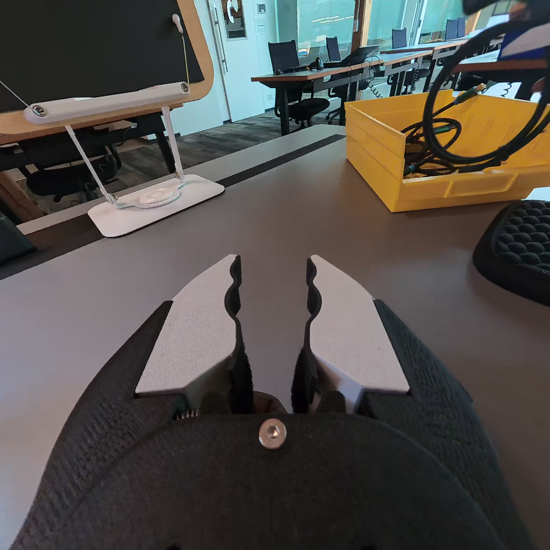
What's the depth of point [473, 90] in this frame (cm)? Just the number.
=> 38.6
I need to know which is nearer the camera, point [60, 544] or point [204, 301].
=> point [60, 544]
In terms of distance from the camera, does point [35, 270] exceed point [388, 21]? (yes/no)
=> no
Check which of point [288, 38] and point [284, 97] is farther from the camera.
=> point [288, 38]
